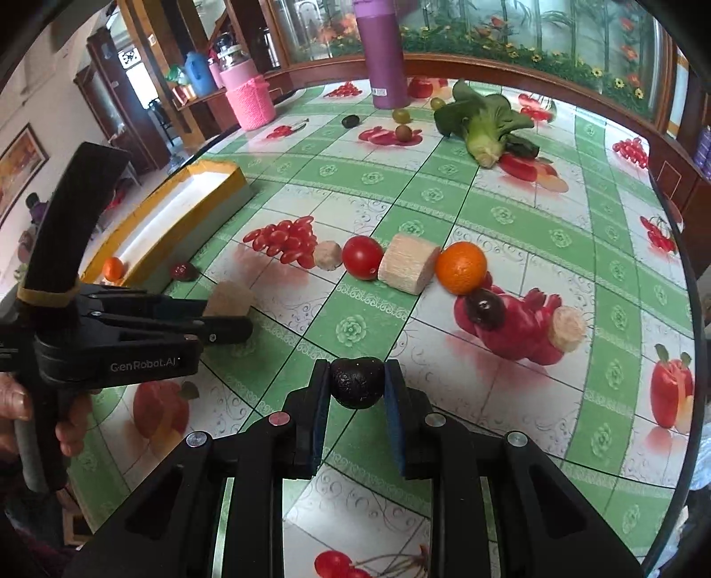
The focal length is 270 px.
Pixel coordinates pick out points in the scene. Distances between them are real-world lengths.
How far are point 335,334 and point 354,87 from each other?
53.9cm

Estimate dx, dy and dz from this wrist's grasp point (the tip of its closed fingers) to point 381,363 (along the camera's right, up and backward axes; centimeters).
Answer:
(1.1, 0.8, 1.5)

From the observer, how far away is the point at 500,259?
18.6 cm

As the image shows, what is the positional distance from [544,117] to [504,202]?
0.890ft

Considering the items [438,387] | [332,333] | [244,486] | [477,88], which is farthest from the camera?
[477,88]

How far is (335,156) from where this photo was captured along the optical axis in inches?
11.96

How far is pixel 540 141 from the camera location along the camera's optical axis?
0.888 feet

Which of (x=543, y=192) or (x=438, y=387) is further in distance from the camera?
(x=543, y=192)

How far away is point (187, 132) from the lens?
5.525 ft

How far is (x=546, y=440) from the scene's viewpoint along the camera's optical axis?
11.5 centimetres

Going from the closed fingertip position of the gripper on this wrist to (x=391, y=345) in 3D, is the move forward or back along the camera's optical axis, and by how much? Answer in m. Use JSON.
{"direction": "forward", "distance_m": 0.040}

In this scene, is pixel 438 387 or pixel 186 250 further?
pixel 186 250

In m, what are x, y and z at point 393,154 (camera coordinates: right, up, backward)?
(0.047, 0.165, -0.285)

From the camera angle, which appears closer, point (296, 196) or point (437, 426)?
point (437, 426)

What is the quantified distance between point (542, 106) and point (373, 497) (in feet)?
1.765

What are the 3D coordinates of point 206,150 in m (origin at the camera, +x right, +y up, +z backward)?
(-0.296, 0.295, -0.438)

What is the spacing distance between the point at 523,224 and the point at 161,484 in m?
0.275

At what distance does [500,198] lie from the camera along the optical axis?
0.220 meters

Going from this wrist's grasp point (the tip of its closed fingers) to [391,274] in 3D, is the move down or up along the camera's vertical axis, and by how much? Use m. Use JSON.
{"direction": "up", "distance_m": 0.050}

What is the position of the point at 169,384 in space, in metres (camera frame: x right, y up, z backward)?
(-0.151, -0.072, -0.179)

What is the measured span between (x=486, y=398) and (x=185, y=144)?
2736mm

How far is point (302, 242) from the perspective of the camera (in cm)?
23.0

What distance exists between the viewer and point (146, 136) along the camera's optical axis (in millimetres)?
2361

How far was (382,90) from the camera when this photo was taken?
34.5 cm

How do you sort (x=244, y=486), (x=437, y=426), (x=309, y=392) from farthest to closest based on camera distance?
(x=309, y=392) → (x=437, y=426) → (x=244, y=486)

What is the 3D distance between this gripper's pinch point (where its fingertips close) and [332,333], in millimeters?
55

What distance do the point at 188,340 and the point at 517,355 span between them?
7.23 inches
